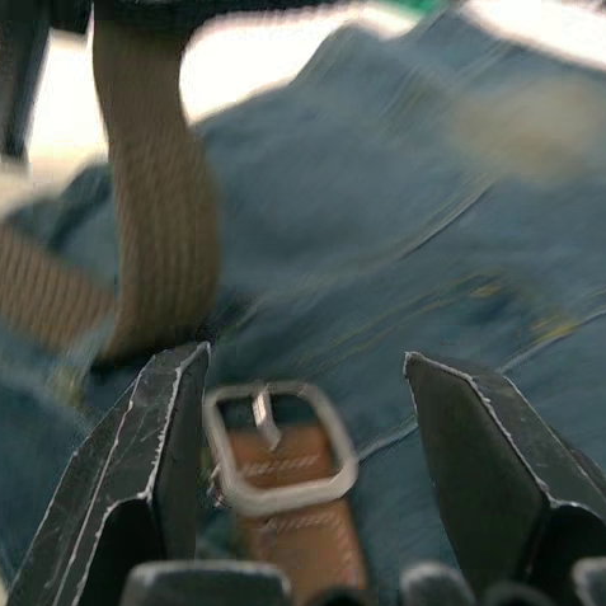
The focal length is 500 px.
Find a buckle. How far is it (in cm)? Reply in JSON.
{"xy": [249, 501], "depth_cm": 14.5}
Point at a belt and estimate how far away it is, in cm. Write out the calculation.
Location: (283, 479)
Edges: (230, 507), (358, 468)
Size in the image = sqrt((358 - 230)^2 + (507 - 468)^2) = 134 px
Actual size: about 4.1 cm
Distance = focal length * actual size / size in the image = 500 * 4.1 / 134 = 15.3 cm
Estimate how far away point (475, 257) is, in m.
0.24
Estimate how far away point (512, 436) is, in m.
0.07
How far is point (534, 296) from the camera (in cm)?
22.1
